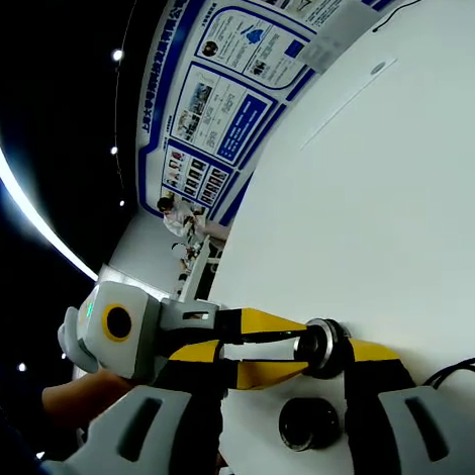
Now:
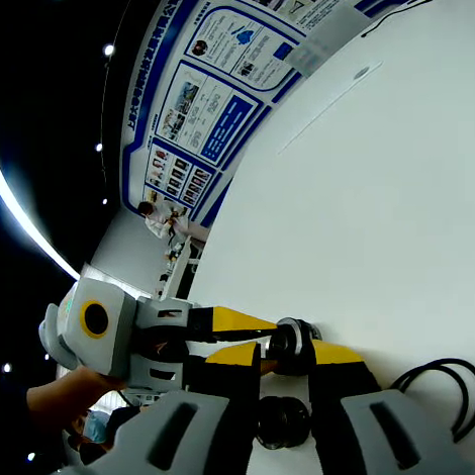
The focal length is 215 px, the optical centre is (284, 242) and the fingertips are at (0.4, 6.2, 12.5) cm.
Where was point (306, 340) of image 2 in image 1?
[339, 340]
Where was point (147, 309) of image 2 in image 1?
[171, 311]
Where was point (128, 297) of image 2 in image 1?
[152, 299]
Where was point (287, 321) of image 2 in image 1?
[317, 322]
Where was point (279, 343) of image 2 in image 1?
[308, 344]
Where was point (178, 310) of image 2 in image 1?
[204, 312]
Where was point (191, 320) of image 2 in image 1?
[218, 322]
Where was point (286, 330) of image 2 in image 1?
[316, 331]
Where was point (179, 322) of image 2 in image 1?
[205, 324]
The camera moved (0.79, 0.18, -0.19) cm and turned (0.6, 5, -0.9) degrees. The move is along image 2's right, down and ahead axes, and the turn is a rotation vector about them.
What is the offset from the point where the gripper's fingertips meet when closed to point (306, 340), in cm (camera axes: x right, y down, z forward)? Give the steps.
In image 1: (339, 340)
Lens distortion: too large to triangulate
Depth: about 12.5 cm
Right of the camera: about 1.4 cm
Down from the camera: about 6.2 cm
Offset = (right, down, depth) - fingertips = (1.4, 6.2, 12.5) - (0.4, 6.2, 12.5) = (1.0, 0.0, 0.0) cm
Would closing now pinch that exact spot? yes
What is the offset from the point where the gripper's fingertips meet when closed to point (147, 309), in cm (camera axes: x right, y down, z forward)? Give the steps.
In image 1: (171, 311)
Lens distortion: too large to triangulate
Depth: about 15.2 cm
Right of the camera: about -11.9 cm
Down from the camera: about 5.8 cm
Offset = (right, down, depth) - fingertips = (-11.9, 5.8, 15.2) - (0.4, 6.2, 12.5) = (-12.3, -0.4, 2.7) cm
Would closing now pinch that exact spot? no
